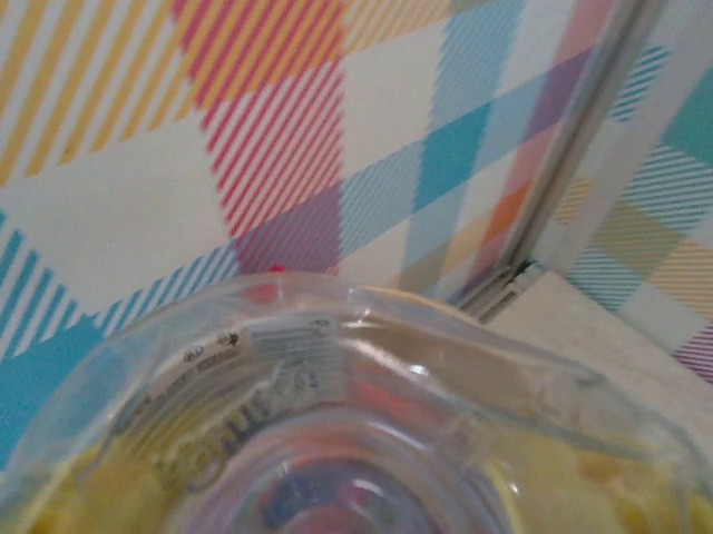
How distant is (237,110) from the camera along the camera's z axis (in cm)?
21.2

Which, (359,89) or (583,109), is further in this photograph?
(583,109)

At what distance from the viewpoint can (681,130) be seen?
0.469 m

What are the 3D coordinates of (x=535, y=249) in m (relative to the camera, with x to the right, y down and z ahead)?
(0.299, -0.030, 0.705)

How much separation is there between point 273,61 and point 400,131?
5.04 inches

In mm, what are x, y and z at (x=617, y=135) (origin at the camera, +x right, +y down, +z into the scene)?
(321, -160, 520)

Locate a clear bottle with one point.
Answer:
(334, 423)

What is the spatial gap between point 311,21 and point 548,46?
0.895 ft

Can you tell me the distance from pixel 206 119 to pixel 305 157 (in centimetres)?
7.3

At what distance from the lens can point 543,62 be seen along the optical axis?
395 millimetres

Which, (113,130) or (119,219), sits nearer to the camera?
(113,130)

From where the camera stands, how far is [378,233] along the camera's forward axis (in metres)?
0.386

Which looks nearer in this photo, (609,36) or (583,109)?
(609,36)

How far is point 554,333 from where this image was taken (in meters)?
0.621

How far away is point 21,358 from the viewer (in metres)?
0.217

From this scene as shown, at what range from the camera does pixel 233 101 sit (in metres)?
0.208

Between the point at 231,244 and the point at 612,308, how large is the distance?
0.604 m

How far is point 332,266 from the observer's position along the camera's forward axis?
0.368m
